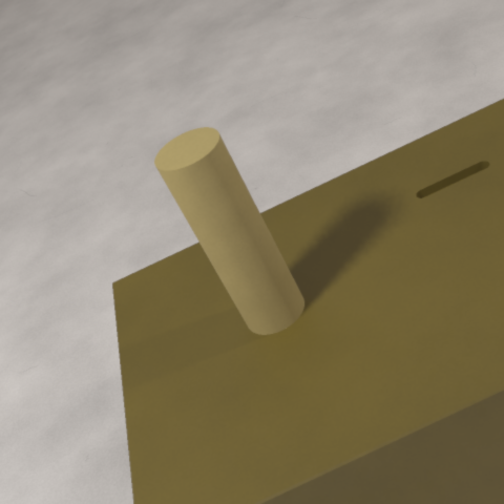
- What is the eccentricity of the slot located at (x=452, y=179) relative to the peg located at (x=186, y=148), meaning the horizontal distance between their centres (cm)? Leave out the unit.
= 7.1
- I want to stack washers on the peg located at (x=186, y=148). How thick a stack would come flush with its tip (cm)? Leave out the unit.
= 6.0
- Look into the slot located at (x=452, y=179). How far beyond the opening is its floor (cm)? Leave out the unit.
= 0.3
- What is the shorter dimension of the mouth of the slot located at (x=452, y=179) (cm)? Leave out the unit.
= 0.5
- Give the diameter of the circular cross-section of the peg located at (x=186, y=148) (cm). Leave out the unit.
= 1.8
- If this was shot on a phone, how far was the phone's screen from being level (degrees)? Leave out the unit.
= 57
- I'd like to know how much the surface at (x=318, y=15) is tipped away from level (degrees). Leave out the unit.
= 0
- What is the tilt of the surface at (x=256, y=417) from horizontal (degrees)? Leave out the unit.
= 0
